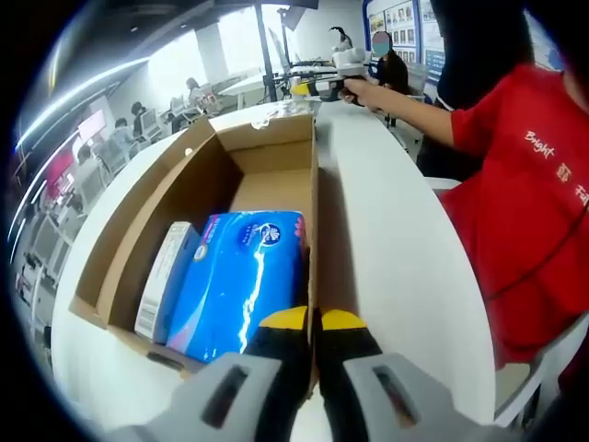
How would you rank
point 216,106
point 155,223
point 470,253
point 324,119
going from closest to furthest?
point 155,223, point 470,253, point 324,119, point 216,106

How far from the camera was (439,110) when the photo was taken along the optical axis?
0.337 meters

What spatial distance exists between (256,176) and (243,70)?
4259 millimetres

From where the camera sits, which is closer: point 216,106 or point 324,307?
point 324,307

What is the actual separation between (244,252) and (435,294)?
0.181 metres

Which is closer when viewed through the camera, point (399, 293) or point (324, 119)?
point (399, 293)

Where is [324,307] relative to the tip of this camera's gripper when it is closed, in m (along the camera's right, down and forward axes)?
(0.018, 0.025, 0.042)

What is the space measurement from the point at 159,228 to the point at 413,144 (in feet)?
7.158

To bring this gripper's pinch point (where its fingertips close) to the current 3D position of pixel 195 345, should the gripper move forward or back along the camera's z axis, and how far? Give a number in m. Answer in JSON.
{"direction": "back", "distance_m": 0.028}

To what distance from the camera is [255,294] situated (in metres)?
0.119

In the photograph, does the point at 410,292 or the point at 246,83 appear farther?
the point at 246,83

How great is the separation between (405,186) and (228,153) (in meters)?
0.277

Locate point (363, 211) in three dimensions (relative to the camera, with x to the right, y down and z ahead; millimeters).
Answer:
(69, -16, 234)

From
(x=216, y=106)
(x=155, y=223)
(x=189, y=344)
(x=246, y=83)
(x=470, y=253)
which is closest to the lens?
(x=189, y=344)

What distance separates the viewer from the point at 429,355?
0.382 ft

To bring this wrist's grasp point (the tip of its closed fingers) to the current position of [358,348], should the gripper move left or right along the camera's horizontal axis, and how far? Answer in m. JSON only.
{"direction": "right", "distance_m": 0.023}

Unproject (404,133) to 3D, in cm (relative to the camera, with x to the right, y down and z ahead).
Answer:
(113.8, -107.1, 188.9)

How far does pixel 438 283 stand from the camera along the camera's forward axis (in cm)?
15.9

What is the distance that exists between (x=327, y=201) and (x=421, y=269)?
14.5 centimetres

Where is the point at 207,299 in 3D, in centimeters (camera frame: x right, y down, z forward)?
(-7.2, 5.4, 11.9)

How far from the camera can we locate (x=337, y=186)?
270mm

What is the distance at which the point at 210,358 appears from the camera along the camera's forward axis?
3.55 inches

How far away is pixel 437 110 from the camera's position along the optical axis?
1.111 feet

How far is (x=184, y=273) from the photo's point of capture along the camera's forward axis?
142 mm

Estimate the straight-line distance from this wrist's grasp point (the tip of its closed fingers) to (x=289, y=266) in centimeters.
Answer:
2.6

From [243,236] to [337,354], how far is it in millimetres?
118

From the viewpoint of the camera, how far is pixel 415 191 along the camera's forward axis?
0.800 ft
